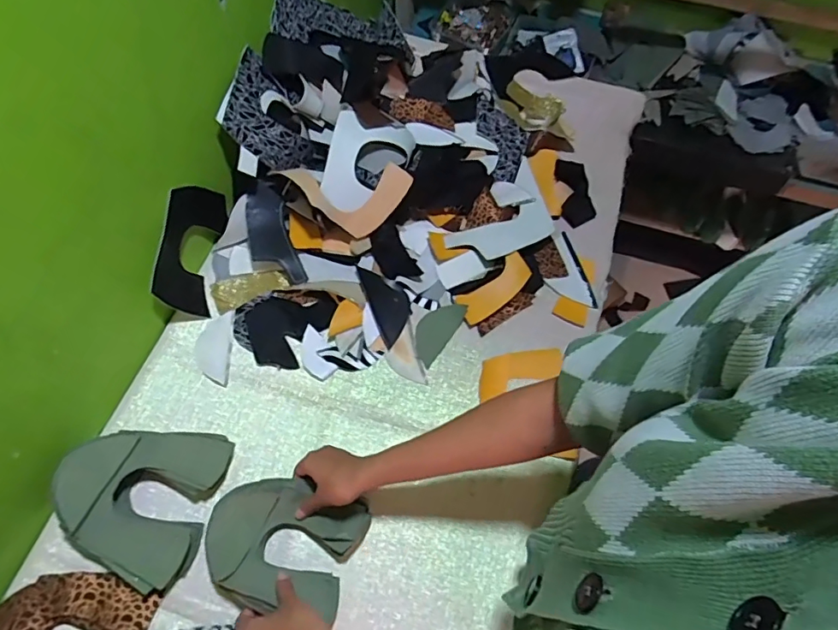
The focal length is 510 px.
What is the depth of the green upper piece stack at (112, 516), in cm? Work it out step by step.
Edge pixels: (53, 476), (225, 476)
True size ≈ 20.3 cm
Apparent size = 225 − 53 = 172 px
Distance from the camera = focal length × true size ÷ apparent size = 510 × 20.3 ÷ 172 = 60.2 cm
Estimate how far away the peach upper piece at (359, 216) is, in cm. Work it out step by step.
Edge pixels: (274, 174), (401, 168)
True size ≈ 19.0 cm
Apparent size = √((401 − 274)² + (174 − 168)²) = 127 px
Distance from the camera = focal length × true size ÷ apparent size = 510 × 19.0 ÷ 127 = 76.3 cm
